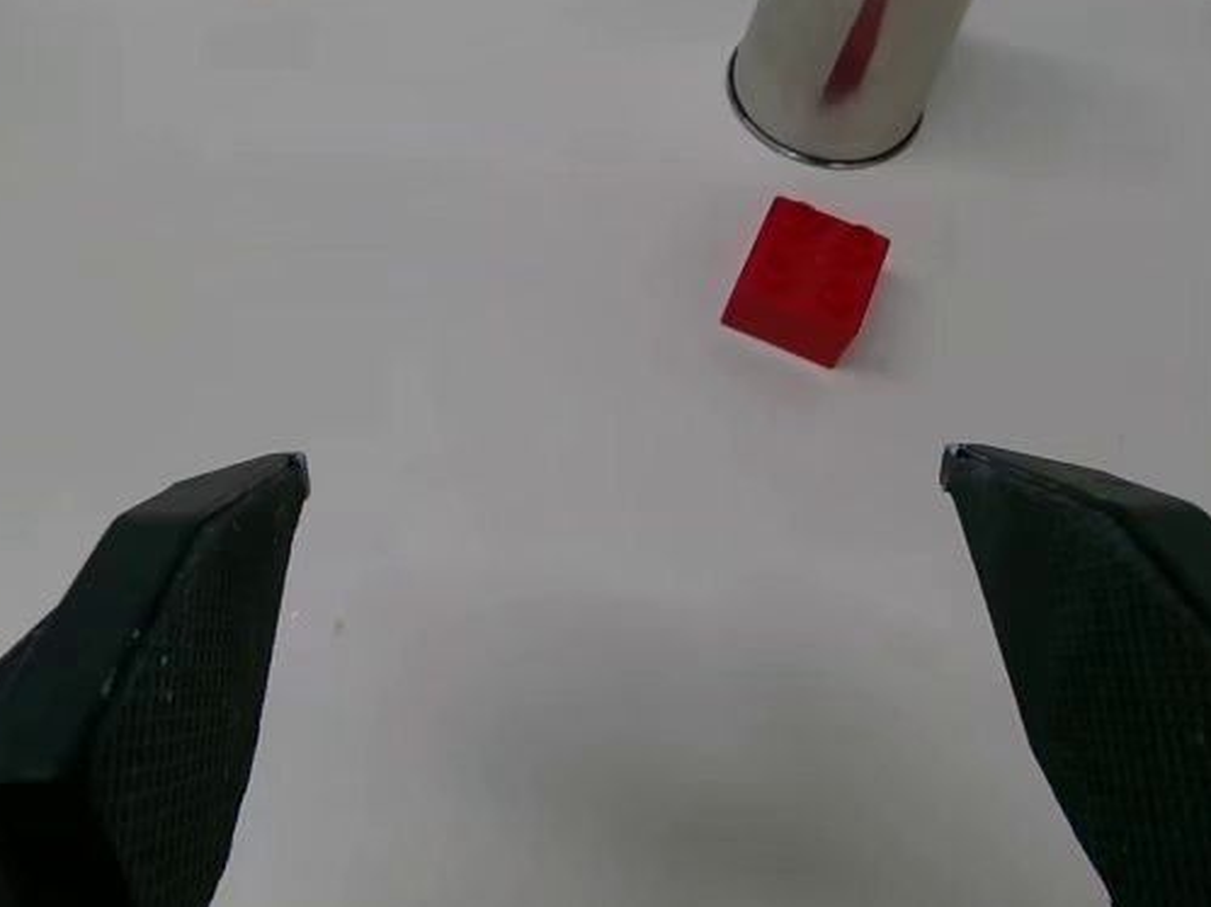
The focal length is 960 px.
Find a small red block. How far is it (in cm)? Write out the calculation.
Location: (816, 263)
Edges: (782, 345), (835, 218)
Size in the image = sqrt((835 - 782)**2 + (345 - 218)**2) = 138 px
Physical size ~ 3.5 cm
Depth = focal length * physical size / size in the image = 960 * 3.5 / 138 = 24.3 cm
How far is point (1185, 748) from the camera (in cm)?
6.6
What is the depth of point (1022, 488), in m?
0.088
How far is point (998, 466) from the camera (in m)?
0.093
